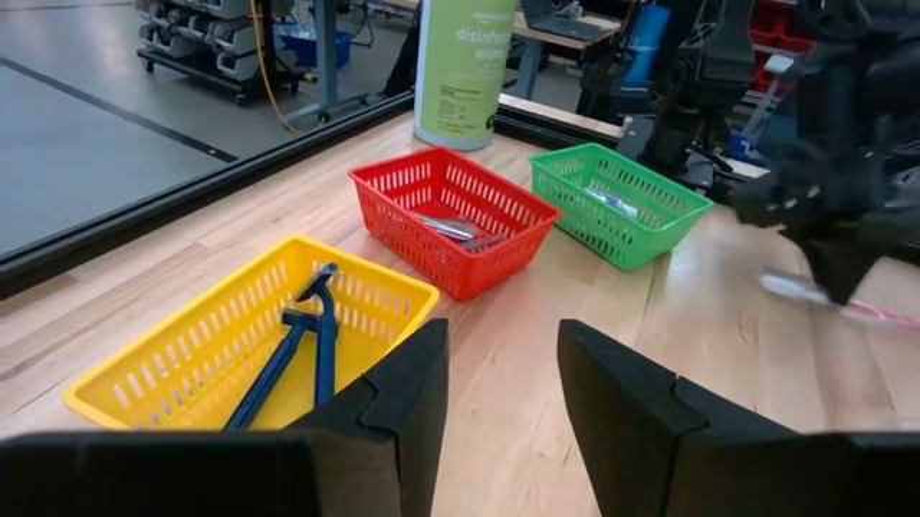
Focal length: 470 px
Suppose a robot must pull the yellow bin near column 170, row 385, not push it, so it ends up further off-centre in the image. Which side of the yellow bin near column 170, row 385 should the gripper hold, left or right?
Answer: left
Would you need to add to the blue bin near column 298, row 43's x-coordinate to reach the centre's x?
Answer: yes
